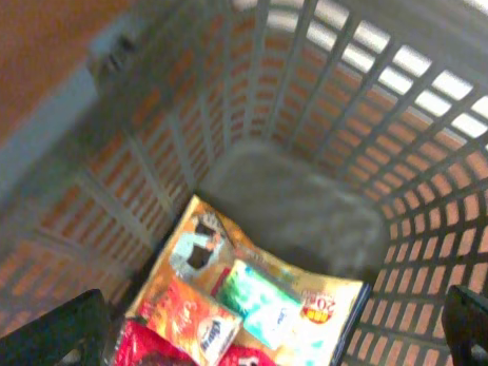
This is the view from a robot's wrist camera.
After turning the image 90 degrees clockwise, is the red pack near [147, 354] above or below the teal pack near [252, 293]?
Above.
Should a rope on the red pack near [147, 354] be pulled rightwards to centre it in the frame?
Yes.
